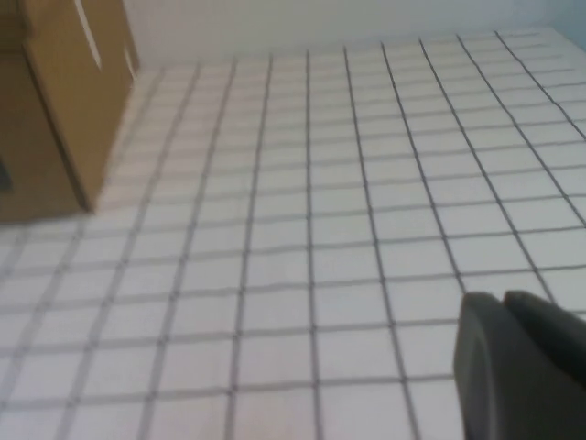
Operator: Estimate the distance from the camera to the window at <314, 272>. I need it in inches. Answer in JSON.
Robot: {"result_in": null}
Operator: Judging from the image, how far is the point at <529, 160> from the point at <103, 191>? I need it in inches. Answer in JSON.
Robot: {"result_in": 14.6}
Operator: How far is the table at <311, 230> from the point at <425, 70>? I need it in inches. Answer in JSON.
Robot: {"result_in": 12.6}
